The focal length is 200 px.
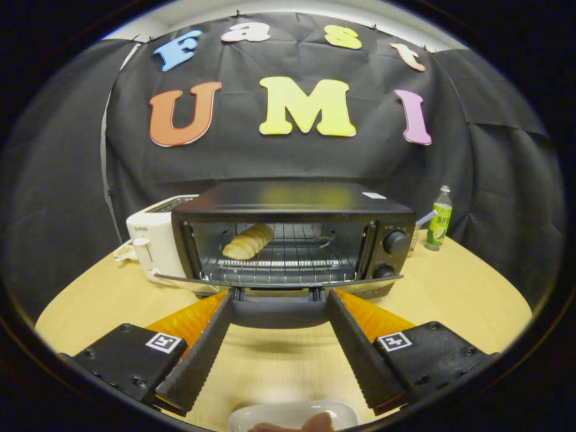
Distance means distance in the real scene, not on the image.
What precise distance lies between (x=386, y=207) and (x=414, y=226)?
0.172 ft

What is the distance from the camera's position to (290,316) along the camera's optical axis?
0.13 m

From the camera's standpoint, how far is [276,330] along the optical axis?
232 millimetres

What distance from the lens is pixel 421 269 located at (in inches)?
14.02

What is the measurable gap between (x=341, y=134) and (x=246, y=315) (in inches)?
27.17

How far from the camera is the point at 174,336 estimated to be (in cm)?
7.0

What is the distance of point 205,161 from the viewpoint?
24.07 inches

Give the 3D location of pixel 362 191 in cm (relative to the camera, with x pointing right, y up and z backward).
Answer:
(13.1, 5.0, -32.9)

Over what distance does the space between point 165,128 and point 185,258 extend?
25.31 inches

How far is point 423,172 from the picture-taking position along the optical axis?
66.5cm

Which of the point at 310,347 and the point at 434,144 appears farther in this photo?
the point at 434,144

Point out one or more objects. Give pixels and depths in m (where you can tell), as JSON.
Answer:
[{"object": "green bottle", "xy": [439, 218], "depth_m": 0.414}, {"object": "white pop-up toaster", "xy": [153, 240], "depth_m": 0.274}, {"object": "white dish", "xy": [282, 414]}, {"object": "long bread roll", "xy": [249, 241]}, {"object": "dark door handle", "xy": [279, 312], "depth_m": 0.132}, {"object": "black toaster oven", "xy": [293, 207], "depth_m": 0.227}]

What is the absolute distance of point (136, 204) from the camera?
640 mm

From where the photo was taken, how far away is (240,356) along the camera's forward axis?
0.594ft

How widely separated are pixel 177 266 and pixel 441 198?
2.121 feet

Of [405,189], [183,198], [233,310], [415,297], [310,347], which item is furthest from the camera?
[405,189]

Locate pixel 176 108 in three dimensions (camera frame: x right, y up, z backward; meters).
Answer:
(-0.423, 0.485, -0.559)

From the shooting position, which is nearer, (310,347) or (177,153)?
(310,347)
